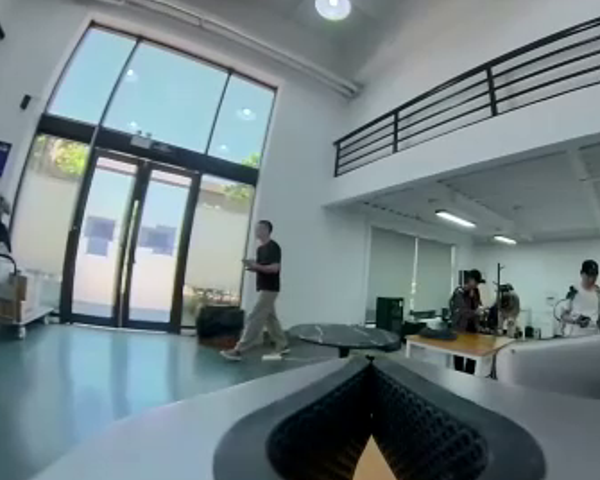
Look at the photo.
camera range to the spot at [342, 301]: 4.60 metres
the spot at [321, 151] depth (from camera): 4.56 metres
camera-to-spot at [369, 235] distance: 4.96 metres
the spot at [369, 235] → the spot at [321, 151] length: 1.78 metres
